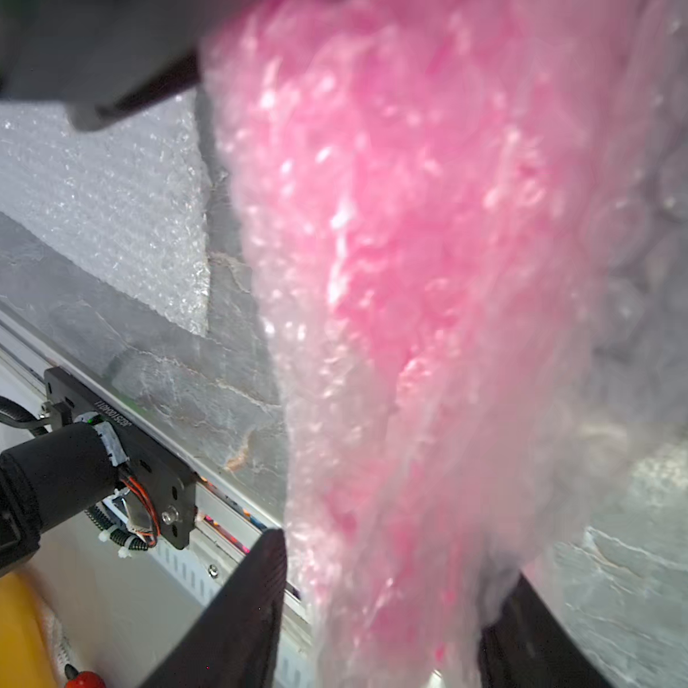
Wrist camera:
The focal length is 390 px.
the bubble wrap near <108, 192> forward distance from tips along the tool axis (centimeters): 18.2
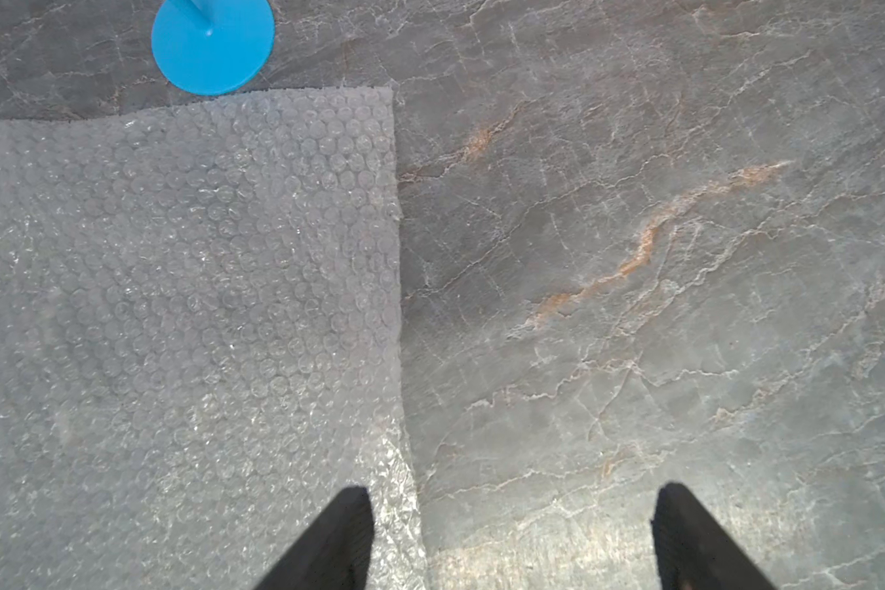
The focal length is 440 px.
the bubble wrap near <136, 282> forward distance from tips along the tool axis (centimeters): 15.8
